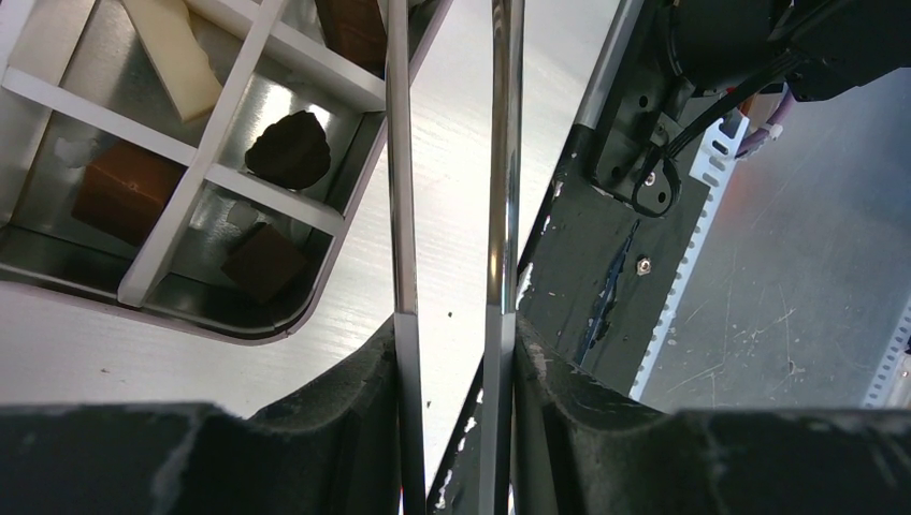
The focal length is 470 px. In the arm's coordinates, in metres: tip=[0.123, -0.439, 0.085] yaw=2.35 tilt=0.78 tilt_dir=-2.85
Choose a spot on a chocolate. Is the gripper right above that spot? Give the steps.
Chocolate: at (266, 262)
Spot straight below the gripper: (390, 268)
Error right in the image ≈ -0.052 m
Error up in the image ≈ 0.014 m
Image right, in the arm's axes = (cos(yaw), sin(yaw)) = (cos(2.35), sin(2.35)) = (-0.703, 0.711)
Image up, in the arm's axes = (-sin(yaw), cos(yaw)) = (-0.711, -0.703)
Move = error right · image right + error up · image up = -0.052 · (-0.703, 0.711) + 0.014 · (-0.711, -0.703) = (0.027, -0.047) m
Target = tip + move = (0.123, -0.439) + (0.027, -0.047) = (0.150, -0.486) m
Distance to move = √(0.027² + (-0.047)²) = 0.054 m
Lined up (within 0.02 m)? 0.054 ≥ 0.02, so no
